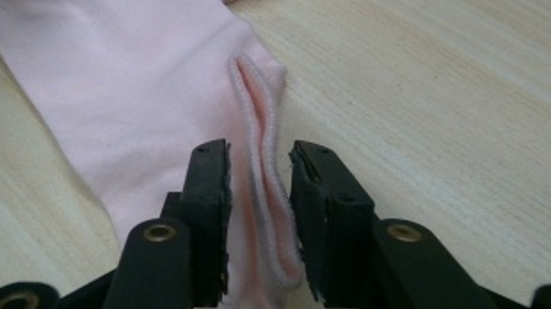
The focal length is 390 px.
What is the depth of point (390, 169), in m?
0.129
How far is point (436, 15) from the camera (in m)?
0.145
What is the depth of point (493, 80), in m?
0.136
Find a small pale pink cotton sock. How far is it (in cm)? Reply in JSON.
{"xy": [150, 75], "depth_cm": 14.2}
